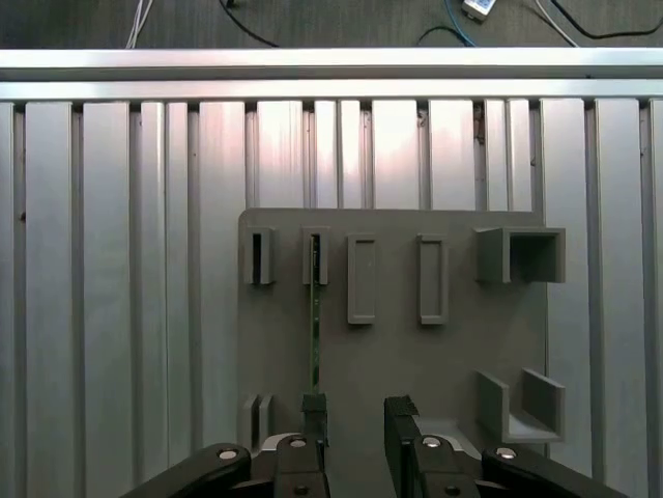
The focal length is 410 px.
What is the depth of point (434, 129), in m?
0.285
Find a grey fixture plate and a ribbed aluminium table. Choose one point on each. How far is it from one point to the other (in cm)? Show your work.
Grey fixture plate: at (456, 364), depth ≈ 27.4 cm
Ribbed aluminium table: at (124, 310), depth ≈ 27.8 cm
Difference across the image ≈ 22.7 cm
Depth difference = 27.8 - 27.4 = 0.4 cm
Distance = sqrt(difference across the image^2 + depth difference^2) = sqrt(22.7^2 + 0.4^2) = 22.7 cm
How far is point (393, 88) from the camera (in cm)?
28.4
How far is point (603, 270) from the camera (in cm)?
28.4
